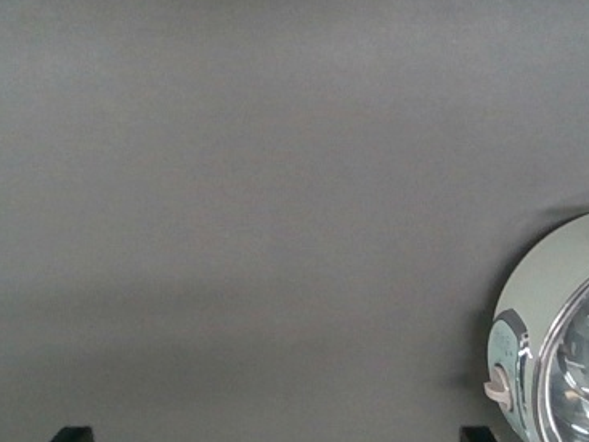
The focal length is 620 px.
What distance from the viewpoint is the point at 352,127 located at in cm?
58.1

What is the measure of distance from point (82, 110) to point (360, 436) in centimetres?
42.5

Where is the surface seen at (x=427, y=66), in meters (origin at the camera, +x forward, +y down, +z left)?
(0.569, -0.141, -0.122)

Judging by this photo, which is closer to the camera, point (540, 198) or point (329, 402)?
point (540, 198)

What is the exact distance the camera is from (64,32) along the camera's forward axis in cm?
57.2

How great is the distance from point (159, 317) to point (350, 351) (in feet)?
0.636

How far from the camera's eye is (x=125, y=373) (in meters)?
0.632

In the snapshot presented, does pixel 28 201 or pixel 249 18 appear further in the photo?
pixel 28 201

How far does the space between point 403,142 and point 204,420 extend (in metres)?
0.345

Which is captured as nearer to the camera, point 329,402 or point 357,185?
point 357,185

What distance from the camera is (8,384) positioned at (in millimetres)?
638

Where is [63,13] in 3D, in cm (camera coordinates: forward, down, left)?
(56.9, -18.8, 21.0)

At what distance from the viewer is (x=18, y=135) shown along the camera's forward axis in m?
0.590

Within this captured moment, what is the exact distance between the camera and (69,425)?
644 millimetres

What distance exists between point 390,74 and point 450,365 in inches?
11.55

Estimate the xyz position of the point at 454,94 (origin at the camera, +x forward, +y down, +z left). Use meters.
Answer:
(0.573, -0.117, -0.149)

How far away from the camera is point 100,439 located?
647 mm

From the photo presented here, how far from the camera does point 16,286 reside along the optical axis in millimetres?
618

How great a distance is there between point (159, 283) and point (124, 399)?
0.131 metres

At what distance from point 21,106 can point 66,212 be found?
10.7 centimetres

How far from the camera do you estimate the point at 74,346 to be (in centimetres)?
62.8
